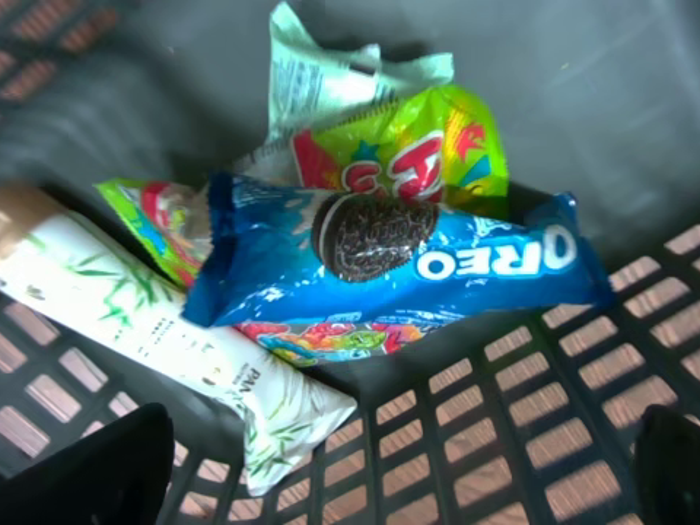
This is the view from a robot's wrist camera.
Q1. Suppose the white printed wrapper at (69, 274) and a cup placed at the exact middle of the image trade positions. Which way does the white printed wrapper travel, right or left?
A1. Right

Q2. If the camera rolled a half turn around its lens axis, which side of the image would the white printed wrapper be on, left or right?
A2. Right

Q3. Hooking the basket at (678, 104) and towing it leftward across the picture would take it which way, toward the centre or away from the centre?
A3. Toward the centre

